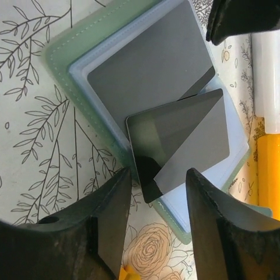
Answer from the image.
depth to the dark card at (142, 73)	14.3 cm
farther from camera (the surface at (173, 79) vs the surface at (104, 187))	the surface at (173, 79)
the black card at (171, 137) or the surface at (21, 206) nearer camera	the surface at (21, 206)
